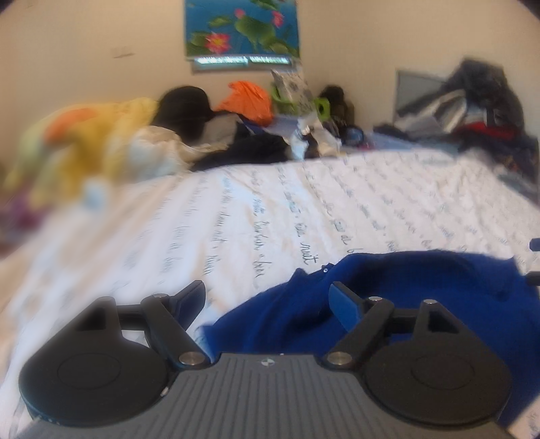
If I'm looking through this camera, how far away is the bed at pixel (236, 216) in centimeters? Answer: 44.3 cm
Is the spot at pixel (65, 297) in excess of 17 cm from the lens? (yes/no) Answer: Yes
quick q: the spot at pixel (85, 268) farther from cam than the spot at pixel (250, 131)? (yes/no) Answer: No
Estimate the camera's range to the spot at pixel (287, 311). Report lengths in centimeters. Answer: 23.4 cm
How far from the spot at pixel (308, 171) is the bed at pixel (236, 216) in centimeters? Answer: 27.0 cm
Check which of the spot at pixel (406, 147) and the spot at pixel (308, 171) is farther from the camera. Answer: The spot at pixel (406, 147)
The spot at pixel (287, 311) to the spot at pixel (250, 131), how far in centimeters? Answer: 88.9 cm
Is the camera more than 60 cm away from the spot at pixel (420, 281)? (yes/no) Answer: No
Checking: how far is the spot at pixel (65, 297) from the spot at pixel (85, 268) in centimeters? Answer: 6.0 cm
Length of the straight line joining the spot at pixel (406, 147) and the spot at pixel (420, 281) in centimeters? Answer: 74.5 cm
